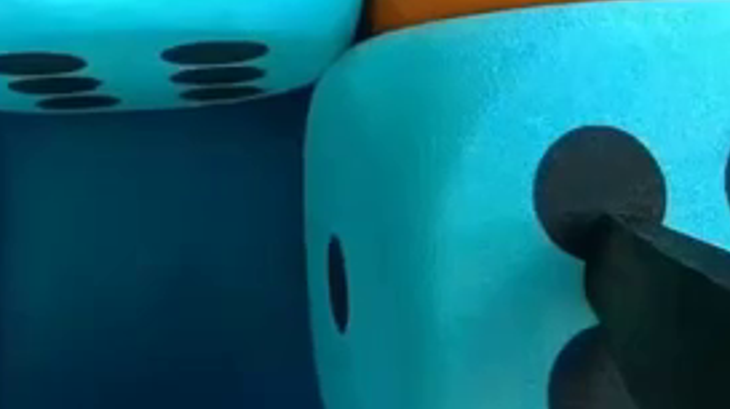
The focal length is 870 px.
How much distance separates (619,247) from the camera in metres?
0.109

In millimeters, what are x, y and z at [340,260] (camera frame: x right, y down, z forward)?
(-4, 9, 139)

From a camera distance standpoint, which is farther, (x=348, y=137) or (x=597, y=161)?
(x=348, y=137)

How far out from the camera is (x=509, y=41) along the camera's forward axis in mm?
115

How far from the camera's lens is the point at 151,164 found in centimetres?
18.5

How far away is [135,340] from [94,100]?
57 mm

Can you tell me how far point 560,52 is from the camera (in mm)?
113

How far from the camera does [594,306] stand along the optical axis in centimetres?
11.4

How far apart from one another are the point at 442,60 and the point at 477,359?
39 millimetres

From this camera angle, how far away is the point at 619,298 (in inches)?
4.30

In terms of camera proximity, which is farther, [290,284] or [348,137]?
[290,284]

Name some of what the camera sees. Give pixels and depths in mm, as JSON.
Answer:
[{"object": "teal die", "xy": [477, 327], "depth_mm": 111}]

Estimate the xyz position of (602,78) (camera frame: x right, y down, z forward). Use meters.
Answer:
(0.029, -0.016, 0.113)

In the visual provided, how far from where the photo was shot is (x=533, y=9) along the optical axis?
0.386 feet

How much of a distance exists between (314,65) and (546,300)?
0.181ft

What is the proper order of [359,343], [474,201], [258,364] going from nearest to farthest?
[474,201] → [359,343] → [258,364]

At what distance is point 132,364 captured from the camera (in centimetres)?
18.2
